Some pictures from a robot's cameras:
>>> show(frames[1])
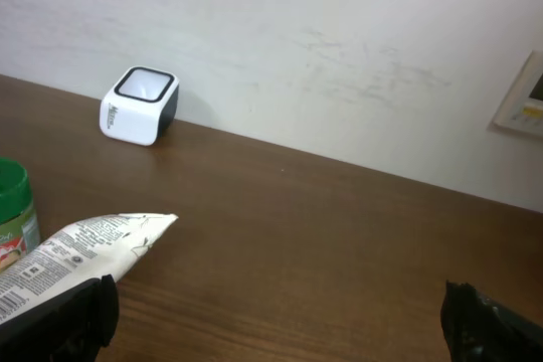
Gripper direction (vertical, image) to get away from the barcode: up.
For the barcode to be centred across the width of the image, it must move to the right.
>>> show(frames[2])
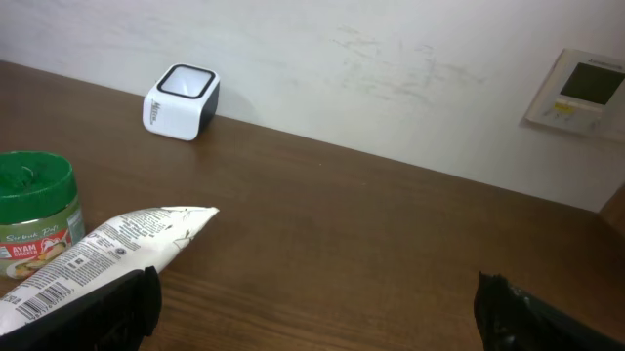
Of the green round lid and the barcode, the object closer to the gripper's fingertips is the barcode.
